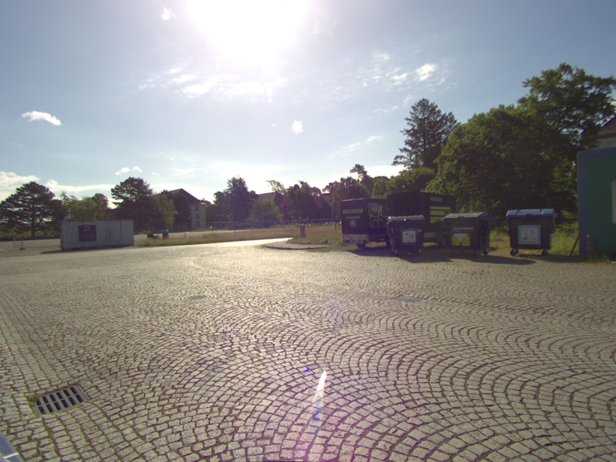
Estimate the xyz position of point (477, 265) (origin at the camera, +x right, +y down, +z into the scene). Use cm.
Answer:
(445, 89, 1040)

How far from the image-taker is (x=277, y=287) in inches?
333

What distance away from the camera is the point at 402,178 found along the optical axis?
7715cm

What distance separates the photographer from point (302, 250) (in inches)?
728

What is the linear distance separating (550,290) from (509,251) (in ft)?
20.4

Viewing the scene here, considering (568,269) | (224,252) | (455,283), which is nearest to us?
(455,283)

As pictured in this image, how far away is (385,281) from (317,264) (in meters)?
3.83

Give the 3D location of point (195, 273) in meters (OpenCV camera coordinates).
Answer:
(-3.44, 1.26, 11.52)

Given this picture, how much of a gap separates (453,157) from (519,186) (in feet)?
18.2

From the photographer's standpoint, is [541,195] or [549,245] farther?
[541,195]

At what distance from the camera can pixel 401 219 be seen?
46.0 ft

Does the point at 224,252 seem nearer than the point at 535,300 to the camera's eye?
No

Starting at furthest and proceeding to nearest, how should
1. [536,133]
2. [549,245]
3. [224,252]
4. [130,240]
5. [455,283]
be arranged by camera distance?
[130,240]
[536,133]
[224,252]
[549,245]
[455,283]

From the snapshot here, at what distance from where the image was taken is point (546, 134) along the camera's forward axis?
101 ft

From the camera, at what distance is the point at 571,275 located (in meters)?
8.43

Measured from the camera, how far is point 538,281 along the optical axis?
25.5 ft

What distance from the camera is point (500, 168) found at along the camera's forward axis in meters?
30.6

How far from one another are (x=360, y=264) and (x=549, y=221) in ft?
19.3

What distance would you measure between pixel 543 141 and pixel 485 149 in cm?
397

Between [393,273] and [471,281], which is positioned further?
[393,273]

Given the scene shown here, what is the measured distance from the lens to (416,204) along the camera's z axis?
52.9ft

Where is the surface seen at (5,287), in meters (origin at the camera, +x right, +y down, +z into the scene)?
(-8.50, 1.55, 10.30)

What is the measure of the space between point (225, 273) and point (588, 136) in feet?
105
